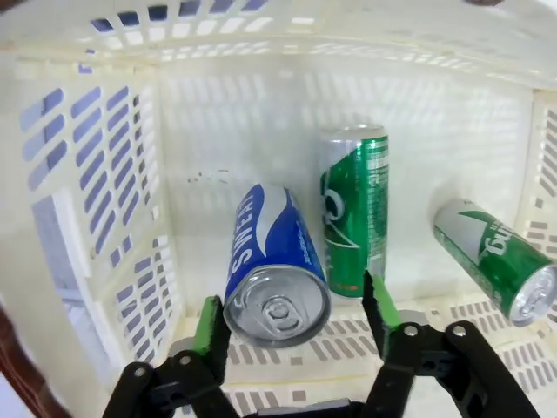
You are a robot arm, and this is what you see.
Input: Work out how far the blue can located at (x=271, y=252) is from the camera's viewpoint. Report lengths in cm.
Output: 14.8
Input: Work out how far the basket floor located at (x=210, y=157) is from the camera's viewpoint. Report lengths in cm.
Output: 25.1
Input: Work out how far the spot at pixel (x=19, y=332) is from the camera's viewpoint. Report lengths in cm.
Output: 7.7
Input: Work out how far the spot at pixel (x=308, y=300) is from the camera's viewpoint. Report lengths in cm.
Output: 14.4
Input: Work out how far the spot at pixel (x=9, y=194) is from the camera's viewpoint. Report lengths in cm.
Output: 7.9
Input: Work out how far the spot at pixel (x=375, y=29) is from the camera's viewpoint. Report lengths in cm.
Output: 11.9
